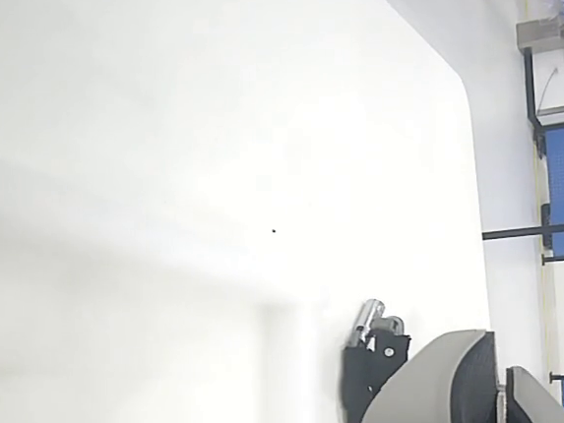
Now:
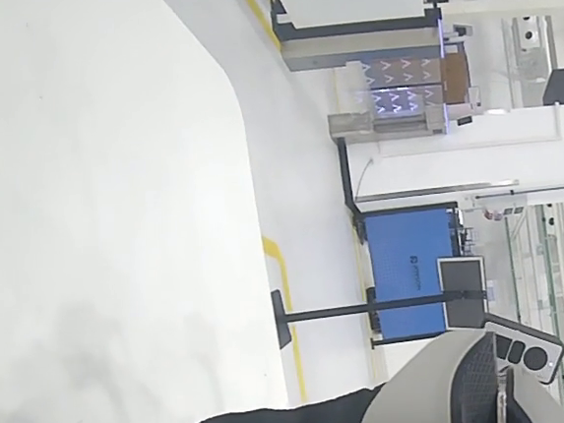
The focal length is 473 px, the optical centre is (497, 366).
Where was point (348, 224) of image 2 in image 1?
[529, 139]
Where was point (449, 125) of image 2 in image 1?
out of view
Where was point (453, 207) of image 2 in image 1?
out of view
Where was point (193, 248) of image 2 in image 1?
[441, 225]
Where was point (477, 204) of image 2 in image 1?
out of view
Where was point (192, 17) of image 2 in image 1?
out of view
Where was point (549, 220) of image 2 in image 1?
out of view
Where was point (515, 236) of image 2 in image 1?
out of view
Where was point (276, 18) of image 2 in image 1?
out of view
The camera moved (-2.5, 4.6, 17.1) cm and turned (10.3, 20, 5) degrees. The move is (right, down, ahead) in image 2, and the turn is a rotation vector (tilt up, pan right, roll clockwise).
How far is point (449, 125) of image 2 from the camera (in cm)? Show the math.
In image 1: out of view, so can't triangulate
Depth by eye ≈ 427.6 cm
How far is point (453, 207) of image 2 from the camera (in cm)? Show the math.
In image 1: out of view, so can't triangulate
Depth by eye ≈ 453.3 cm
